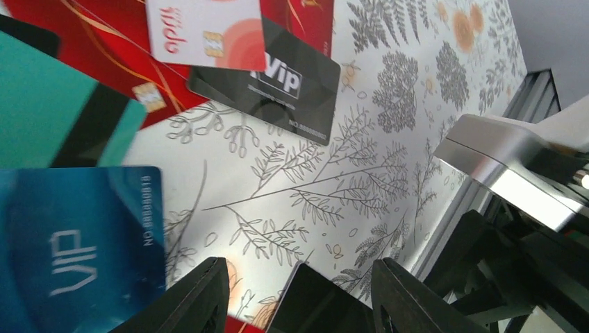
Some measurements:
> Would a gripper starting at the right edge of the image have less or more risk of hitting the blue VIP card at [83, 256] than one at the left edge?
less
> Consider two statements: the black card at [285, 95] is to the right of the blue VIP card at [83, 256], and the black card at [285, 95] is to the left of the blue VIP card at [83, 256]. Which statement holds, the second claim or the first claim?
the first claim
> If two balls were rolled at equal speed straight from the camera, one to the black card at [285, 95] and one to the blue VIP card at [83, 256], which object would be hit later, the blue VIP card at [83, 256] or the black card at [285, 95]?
the black card
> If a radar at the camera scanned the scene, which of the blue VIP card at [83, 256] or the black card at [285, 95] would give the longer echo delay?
the black card
